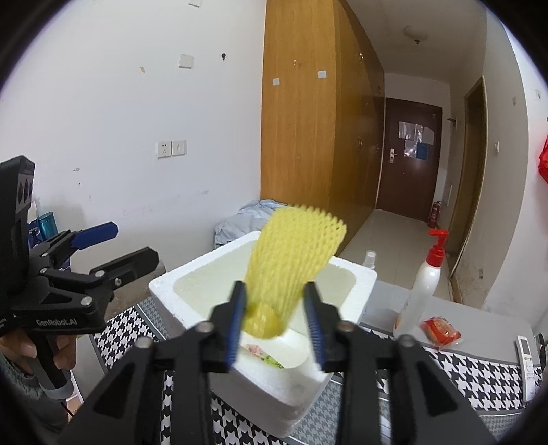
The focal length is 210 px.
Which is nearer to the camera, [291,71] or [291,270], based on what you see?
[291,270]

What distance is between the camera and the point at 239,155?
1378 mm

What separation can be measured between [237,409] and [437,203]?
3746 millimetres

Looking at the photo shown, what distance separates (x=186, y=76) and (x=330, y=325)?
129.0cm

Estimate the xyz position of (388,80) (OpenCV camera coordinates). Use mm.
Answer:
(1969, -2631, 2489)

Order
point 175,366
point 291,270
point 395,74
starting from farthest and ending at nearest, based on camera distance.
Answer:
point 395,74, point 291,270, point 175,366

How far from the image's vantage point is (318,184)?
4.500ft

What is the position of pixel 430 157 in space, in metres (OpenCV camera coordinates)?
(2.584, -1.244, 2.588)

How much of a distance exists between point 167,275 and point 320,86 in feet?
4.588

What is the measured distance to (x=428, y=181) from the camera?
273.8 cm

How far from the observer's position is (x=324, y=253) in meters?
0.128

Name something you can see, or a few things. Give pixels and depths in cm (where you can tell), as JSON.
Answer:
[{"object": "white remote", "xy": [527, 363]}, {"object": "small clear spray bottle", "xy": [370, 258]}, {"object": "white foam box", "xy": [240, 377], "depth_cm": 11.1}, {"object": "red snack packet", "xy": [440, 330], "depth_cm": 25.9}, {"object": "white pump bottle", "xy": [425, 284], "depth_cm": 23.8}, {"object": "yellow foam net", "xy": [295, 261]}]

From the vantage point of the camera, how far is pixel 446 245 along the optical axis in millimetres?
2014

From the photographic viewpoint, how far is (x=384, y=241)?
2.307m

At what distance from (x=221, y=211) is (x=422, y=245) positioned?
2437 millimetres

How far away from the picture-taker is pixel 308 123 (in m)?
1.245

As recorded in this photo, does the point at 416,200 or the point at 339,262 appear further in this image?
the point at 416,200

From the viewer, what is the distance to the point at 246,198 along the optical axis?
1564 millimetres
